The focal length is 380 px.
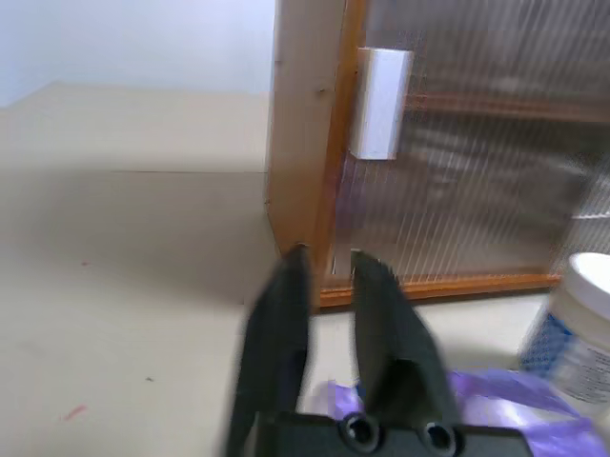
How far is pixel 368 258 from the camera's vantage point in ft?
0.333

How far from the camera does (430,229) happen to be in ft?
0.843

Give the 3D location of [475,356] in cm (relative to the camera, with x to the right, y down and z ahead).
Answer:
(10.3, 7.7, 22.5)

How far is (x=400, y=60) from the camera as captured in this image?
0.602 ft

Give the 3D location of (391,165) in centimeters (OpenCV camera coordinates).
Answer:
(5.2, -3.9, 22.5)

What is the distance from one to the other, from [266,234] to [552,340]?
21.6 centimetres

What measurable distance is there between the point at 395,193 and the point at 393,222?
0.068 ft

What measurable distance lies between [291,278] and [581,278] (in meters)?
0.176

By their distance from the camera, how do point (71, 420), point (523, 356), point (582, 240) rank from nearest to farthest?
point (71, 420), point (523, 356), point (582, 240)

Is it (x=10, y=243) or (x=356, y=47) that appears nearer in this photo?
(x=356, y=47)

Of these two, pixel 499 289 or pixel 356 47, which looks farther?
pixel 499 289

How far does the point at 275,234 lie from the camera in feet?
1.066

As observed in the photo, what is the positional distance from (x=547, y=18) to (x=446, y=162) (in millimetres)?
91

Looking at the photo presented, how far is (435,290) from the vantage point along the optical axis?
27.4 cm

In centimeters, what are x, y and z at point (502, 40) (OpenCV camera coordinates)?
(10.9, -10.5, 20.4)

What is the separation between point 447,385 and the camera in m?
0.068

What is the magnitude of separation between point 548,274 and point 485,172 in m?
0.124

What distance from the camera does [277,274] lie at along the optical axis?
89 millimetres

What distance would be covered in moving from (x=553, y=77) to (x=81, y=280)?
32.3cm

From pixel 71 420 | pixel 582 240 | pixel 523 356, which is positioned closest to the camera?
pixel 71 420

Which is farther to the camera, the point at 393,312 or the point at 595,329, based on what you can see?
the point at 595,329

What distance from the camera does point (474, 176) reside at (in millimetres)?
243

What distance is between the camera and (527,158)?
246mm
